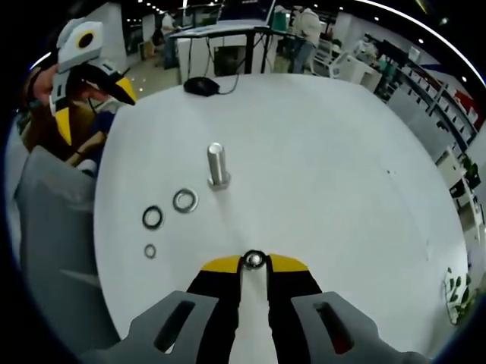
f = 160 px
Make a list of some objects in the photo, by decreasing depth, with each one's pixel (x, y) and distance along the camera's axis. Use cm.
1. black computer mouse: [204, 86], 34.7 cm
2. silver metal bolt: [219, 180], 20.9 cm
3. metal washer: [190, 208], 20.3 cm
4. metal washer: [149, 250], 16.7 cm

